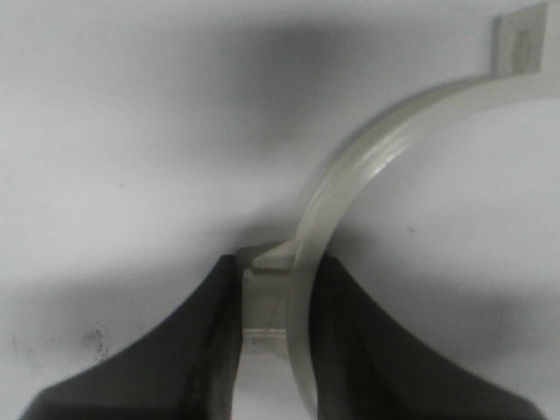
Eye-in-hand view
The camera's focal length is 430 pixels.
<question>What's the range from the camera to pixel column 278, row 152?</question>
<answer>That's 11.4 cm.</answer>
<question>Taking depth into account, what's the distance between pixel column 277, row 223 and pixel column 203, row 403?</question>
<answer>Roughly 5.8 cm in a straight line.</answer>
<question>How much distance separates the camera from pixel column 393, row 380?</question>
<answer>About 6.5 cm.</answer>
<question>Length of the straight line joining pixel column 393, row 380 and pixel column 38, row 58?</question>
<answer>It comes to 10.7 cm.</answer>
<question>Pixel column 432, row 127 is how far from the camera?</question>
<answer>Roughly 10.9 cm.</answer>
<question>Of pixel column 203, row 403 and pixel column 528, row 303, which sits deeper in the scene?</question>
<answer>I'd go with pixel column 528, row 303.</answer>
